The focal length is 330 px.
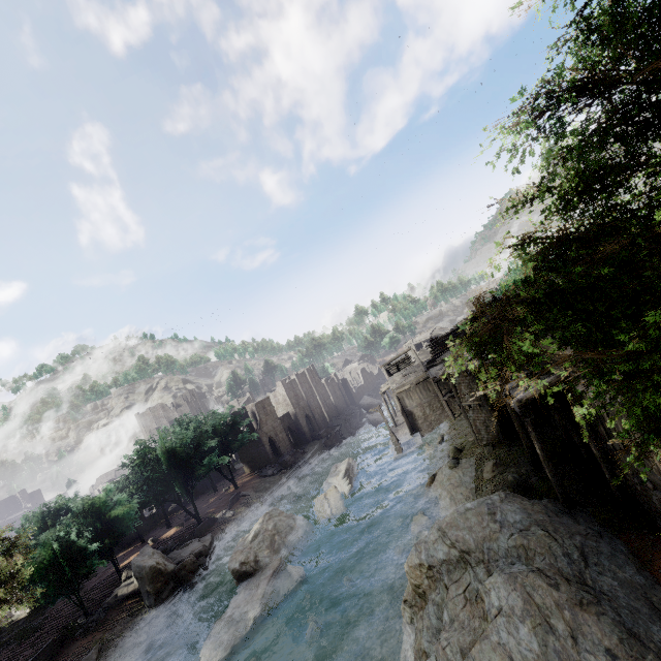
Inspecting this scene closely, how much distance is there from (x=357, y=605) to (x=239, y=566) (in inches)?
390

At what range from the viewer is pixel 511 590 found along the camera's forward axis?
1012cm

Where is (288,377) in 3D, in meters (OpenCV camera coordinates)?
(-10.08, 11.32, 79.62)

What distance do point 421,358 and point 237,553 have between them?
138ft

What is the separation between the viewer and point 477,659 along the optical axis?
9.01m

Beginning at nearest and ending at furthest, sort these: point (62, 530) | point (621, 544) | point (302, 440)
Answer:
1. point (621, 544)
2. point (62, 530)
3. point (302, 440)

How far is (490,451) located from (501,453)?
4.17 ft

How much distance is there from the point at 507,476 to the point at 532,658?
12.0 meters

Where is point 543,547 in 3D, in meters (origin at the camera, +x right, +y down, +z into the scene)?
(7.32, 7.46, 11.34)

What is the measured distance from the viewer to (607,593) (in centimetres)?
949

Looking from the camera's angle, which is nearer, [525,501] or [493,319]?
[493,319]

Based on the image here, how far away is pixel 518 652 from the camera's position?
28.3 ft

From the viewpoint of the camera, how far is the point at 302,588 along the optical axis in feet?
70.2

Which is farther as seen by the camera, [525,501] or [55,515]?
[55,515]

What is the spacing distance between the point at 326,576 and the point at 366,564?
305 centimetres

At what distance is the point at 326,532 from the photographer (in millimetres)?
28562

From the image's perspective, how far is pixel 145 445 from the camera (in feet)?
122

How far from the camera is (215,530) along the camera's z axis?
120 feet

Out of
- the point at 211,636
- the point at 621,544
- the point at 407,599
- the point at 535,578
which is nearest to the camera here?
the point at 535,578

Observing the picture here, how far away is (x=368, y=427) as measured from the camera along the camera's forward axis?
5994 cm

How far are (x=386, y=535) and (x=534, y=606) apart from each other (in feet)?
50.8

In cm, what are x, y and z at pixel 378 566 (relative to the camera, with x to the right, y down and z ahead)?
(299, 1469, 2058)

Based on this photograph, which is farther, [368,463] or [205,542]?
[368,463]
